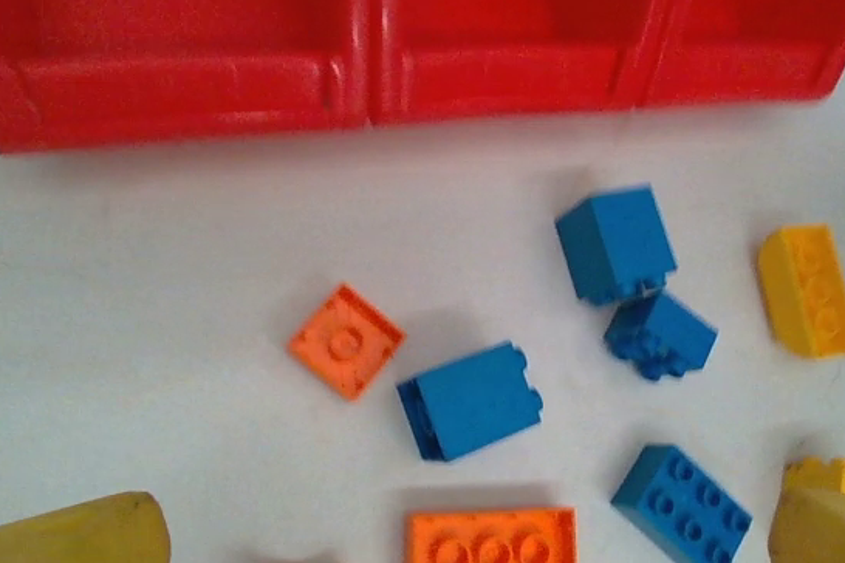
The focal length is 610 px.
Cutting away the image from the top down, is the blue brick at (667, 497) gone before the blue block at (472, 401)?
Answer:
No
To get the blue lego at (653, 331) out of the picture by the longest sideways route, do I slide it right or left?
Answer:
Left
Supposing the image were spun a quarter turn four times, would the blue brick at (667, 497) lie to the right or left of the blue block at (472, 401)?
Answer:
Right
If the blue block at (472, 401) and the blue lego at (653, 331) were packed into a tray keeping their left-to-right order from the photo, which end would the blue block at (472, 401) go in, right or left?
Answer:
Left
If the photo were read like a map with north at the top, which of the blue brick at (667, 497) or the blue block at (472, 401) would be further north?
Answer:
The blue block
